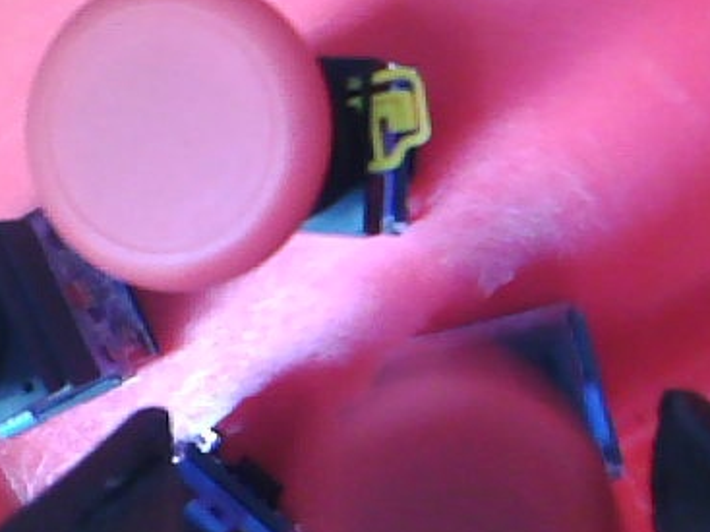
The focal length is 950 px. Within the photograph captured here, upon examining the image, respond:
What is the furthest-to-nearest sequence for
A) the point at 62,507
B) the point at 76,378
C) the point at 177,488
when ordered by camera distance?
the point at 76,378 → the point at 177,488 → the point at 62,507

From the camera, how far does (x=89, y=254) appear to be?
11.9 cm

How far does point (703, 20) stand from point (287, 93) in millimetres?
94

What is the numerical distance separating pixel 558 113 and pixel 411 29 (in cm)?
3.2

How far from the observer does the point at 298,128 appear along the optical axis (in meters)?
0.112

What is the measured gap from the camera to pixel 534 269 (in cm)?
17.8

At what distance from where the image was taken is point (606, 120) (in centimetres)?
17.3

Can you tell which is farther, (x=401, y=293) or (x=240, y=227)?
(x=401, y=293)

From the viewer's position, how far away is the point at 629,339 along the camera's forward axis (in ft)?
0.575

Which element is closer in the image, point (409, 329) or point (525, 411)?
point (525, 411)

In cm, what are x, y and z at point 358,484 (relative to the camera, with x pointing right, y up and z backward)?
(0.1, -2.5, -11.1)

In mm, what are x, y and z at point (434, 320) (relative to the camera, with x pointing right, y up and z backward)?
(15, -10, -184)

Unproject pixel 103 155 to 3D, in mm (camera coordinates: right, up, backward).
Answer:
(-30, 13, -117)

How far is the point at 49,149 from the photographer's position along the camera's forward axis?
11.9cm

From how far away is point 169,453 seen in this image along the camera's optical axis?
0.108 metres

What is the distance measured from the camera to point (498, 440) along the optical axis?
0.107 meters

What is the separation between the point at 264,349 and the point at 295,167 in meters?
0.086

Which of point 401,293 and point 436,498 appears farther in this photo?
point 401,293

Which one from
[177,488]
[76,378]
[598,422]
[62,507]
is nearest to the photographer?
[62,507]

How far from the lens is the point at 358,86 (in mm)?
148

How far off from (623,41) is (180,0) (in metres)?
0.092

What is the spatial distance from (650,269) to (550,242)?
0.75 inches
